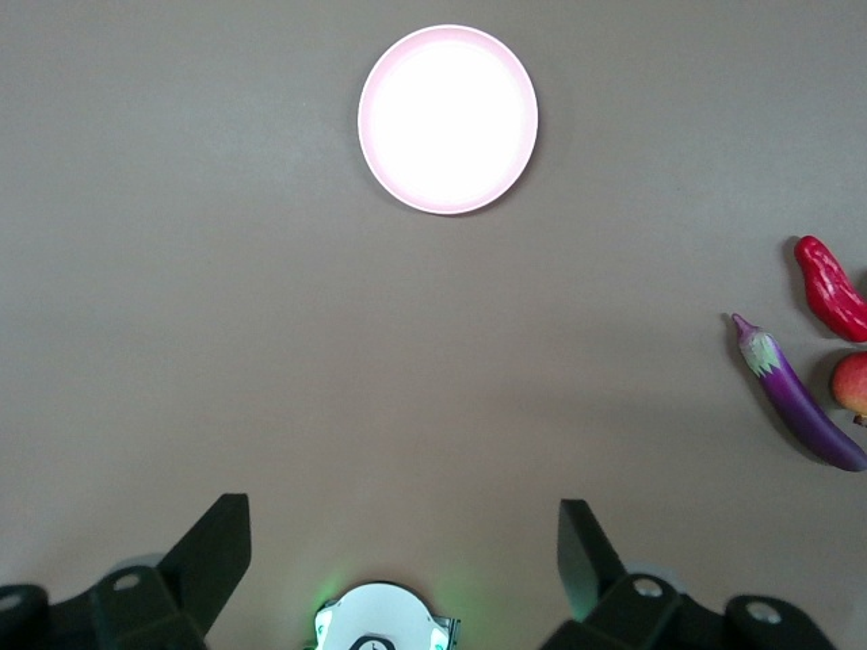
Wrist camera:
Which border of the frame, left or right, lies nearest the long glossy purple eggplant?
=> Right.
If you spun the picture half a turn, which of the red chili at (x=835, y=301) or the long glossy purple eggplant would sit higher in the frame?
=> The long glossy purple eggplant.
Should the camera swing left or right to bring the red chili at (x=835, y=301) toward the centre of the view?
=> Right.
